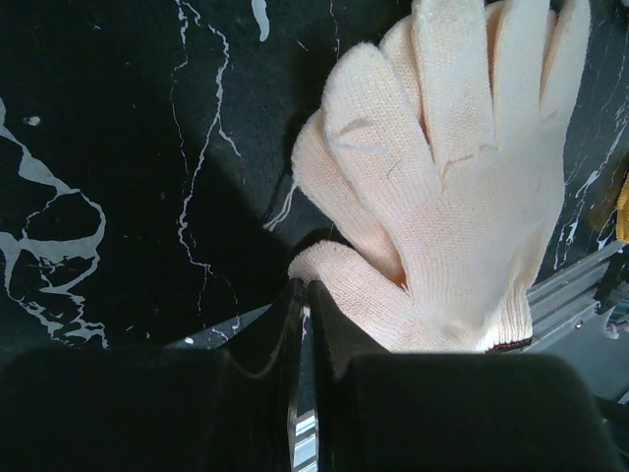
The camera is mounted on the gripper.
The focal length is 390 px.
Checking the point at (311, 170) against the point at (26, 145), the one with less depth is the point at (26, 145).
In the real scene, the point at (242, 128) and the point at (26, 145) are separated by 5.2 centimetres, point to point.
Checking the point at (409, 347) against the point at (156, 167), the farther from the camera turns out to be the point at (409, 347).
